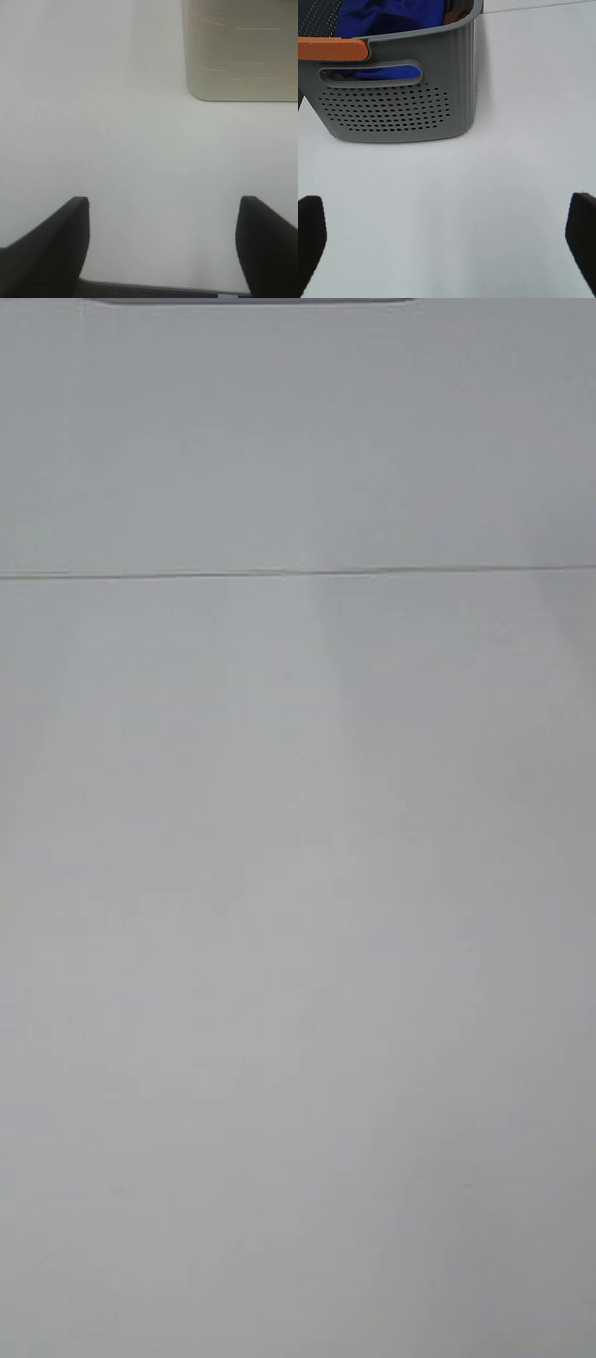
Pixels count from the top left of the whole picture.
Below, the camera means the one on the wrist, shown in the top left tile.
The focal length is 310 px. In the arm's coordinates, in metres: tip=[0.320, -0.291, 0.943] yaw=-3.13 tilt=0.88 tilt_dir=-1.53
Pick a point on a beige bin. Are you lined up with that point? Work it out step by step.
Beige bin: at (272, 53)
Where the gripper would land if it went straight down: (165, 275)
Offset right in the picture ≈ 0.118 m
Offset up in the picture ≈ 0.214 m
Picture right, in the arm's axes = (cos(yaw), sin(yaw)) = (cos(-3.13), sin(-3.13)) = (-1.000, -0.012)
Picture up, in the arm's axes = (-sin(yaw), cos(yaw)) = (0.012, -1.000)
Move = offset right × picture right + offset up × picture up = 0.118 × (-1.000, -0.012) + 0.214 × (0.012, -1.000) = (-0.115, -0.215) m
Target = tip + move = (0.320, -0.291) + (-0.115, -0.215) = (0.205, -0.506) m
Distance to move = √((-0.115)² + (-0.215)²) = 0.244 m
Lined up (within 0.02 m)? 0.244 ≥ 0.02, so no
